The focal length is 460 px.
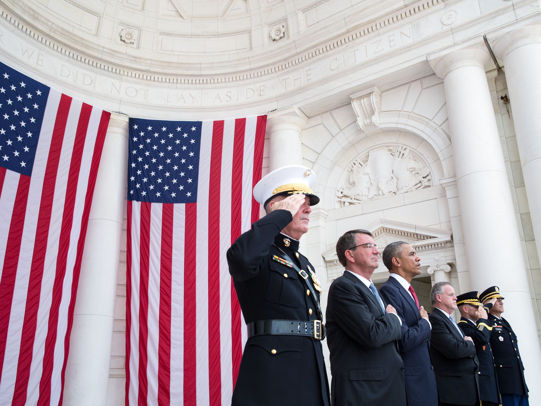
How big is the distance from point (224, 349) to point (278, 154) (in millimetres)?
3814

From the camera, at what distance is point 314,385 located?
2236mm

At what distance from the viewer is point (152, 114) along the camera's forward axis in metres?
9.97

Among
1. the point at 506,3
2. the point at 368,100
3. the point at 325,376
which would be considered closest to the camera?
the point at 325,376

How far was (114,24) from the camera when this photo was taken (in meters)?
10.2

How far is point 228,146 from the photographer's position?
922cm

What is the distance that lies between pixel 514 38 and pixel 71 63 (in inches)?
325

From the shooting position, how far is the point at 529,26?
6.88 meters

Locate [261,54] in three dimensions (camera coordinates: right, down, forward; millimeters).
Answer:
(-196, -3232, 9905)

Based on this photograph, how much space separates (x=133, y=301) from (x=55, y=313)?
4.20ft

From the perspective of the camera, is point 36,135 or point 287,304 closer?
point 287,304

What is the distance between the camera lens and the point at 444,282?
4.37m

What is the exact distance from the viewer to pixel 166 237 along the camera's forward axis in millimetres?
8630

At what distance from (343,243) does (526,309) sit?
13.2ft

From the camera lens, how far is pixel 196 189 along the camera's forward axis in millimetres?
9020

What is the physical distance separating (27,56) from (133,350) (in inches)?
233

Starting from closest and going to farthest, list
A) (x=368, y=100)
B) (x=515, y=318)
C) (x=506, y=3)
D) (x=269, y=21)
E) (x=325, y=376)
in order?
(x=325, y=376) → (x=515, y=318) → (x=506, y=3) → (x=368, y=100) → (x=269, y=21)

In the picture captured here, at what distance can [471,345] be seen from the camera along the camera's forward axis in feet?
12.9

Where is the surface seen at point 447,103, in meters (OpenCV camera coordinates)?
(2.90, -1.63, 7.50)

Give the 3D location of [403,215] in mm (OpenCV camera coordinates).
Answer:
(2290, 216, 7852)

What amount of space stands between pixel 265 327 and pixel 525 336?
491 centimetres

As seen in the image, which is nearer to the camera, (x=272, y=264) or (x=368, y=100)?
(x=272, y=264)

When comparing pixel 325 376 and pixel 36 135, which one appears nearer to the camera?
pixel 325 376
